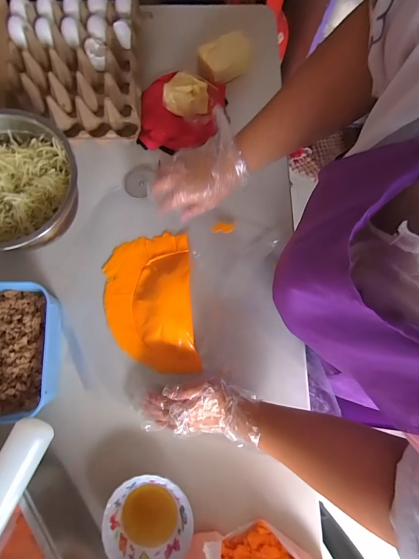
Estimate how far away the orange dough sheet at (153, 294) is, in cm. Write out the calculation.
Edge pixels: (144, 237), (159, 372)
Physical size ≈ 22.7 cm
Apparent size = sqrt((159 - 144)^2 + (372 - 237)^2) = 136 px
Focal length ≈ 270 px
Distance = focal length * physical size / apparent size = 270 * 22.7 / 136 = 45.1 cm
